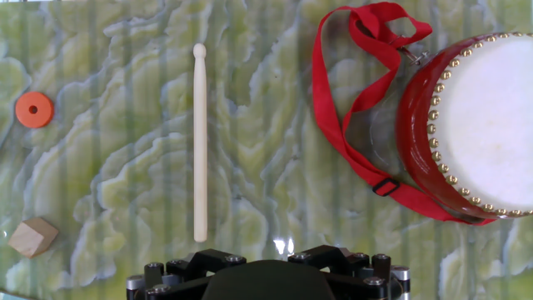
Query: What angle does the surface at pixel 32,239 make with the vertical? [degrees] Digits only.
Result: 86
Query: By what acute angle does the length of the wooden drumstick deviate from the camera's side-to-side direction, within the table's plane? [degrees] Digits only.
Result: 90
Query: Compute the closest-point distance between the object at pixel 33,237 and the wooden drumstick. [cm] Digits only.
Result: 15.5
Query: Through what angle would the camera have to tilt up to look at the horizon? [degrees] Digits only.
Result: 89
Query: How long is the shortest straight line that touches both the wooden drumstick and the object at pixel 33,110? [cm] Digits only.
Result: 16.2
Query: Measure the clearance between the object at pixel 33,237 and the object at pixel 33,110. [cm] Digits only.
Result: 10.3
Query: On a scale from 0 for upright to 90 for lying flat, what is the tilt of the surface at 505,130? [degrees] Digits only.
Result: 89
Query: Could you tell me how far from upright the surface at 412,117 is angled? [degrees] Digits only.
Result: 7
